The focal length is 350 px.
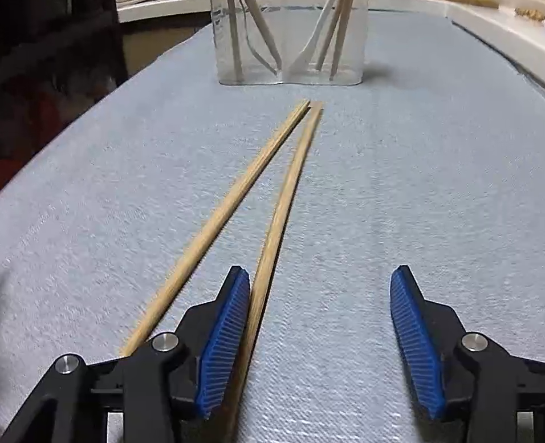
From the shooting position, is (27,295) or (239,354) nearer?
(239,354)

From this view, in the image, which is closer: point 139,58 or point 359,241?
point 359,241

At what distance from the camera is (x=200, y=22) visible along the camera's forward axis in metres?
0.724

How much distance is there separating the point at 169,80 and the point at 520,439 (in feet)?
1.327

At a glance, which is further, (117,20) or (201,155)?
(117,20)

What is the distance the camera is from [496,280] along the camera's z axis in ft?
0.419

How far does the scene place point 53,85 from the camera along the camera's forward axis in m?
0.790

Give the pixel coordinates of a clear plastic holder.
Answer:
[288, 6]

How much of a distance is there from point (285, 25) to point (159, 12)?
61.5 centimetres

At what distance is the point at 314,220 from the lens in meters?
0.167

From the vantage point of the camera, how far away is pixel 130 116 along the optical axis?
28.1 centimetres

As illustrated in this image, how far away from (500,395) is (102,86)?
1022 millimetres

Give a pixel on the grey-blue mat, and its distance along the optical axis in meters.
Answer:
[434, 189], 0.177 meters

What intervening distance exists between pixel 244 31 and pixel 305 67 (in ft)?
0.223

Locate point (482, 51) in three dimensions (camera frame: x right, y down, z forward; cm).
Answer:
(30.4, -24.9, 40.1)

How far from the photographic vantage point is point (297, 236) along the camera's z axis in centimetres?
16.0

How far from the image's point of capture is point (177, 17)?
28.47 inches

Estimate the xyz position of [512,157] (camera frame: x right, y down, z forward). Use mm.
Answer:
(163, -41, 195)

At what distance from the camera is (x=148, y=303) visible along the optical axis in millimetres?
136
